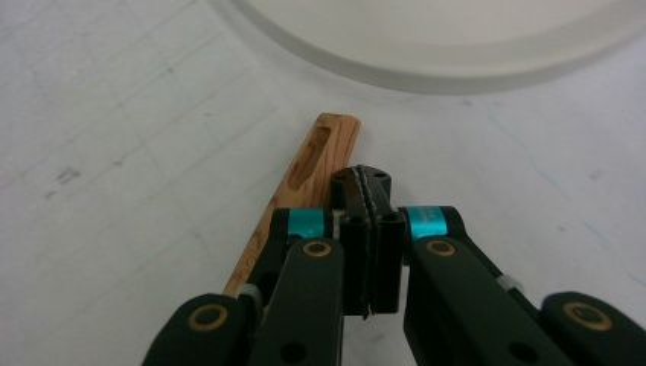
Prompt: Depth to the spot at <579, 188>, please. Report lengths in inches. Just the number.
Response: 4.1

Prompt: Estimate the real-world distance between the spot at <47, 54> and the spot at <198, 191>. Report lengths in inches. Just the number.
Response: 3.5

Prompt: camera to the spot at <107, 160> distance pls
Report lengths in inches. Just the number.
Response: 4.8

